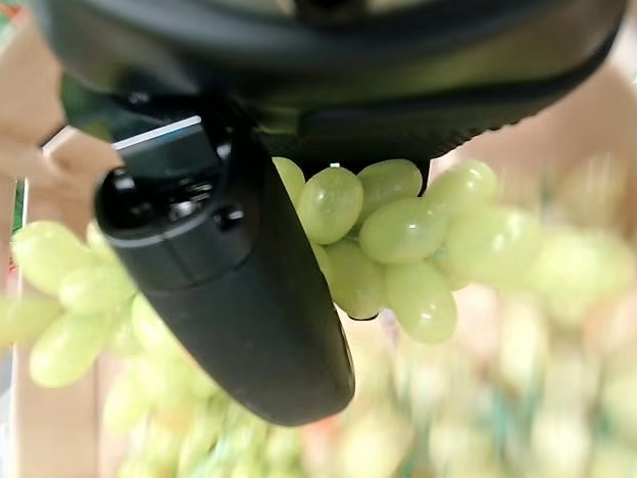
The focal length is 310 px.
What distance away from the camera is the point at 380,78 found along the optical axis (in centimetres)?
4.7

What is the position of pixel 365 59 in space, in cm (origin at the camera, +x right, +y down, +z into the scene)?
(0.7, -2.5, 4.4)

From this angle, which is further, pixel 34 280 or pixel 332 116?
pixel 34 280

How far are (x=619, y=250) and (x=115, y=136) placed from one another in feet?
0.525

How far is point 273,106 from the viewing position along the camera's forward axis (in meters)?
0.054

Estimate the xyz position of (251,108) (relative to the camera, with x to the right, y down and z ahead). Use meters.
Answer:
(-0.012, -0.023, 0.054)

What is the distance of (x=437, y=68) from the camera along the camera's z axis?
1.81 inches

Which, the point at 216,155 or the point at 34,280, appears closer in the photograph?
the point at 216,155

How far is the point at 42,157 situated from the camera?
291mm

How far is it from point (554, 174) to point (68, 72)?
216 mm

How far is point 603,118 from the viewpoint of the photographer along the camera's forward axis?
133 millimetres

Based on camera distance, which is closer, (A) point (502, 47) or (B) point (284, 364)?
(A) point (502, 47)

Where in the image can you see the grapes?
(401, 231)

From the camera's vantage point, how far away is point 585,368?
0.446 feet

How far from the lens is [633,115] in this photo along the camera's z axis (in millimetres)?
118

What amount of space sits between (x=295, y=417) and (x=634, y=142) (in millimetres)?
166

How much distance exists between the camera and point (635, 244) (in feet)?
0.458
